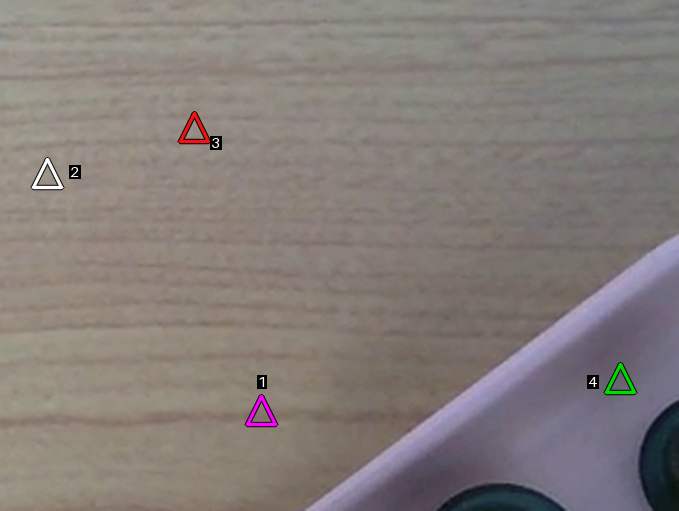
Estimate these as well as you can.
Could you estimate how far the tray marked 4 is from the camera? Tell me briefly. The tray marked 4 sits 10.7 centimeters from the camera.
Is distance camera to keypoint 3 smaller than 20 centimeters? yes
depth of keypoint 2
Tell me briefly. The z-distance from the camera to keypoint 2 is 13.5 centimeters.
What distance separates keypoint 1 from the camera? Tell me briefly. From where the picture was taken, keypoint 1 is about 12.0 centimeters away.
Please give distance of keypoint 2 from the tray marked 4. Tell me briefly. A straight line from keypoint 2 to the tray marked 4 would be 8.6 centimeters long.
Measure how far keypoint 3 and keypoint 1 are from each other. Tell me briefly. Keypoint 3 and keypoint 1 are 4.2 centimeters apart.
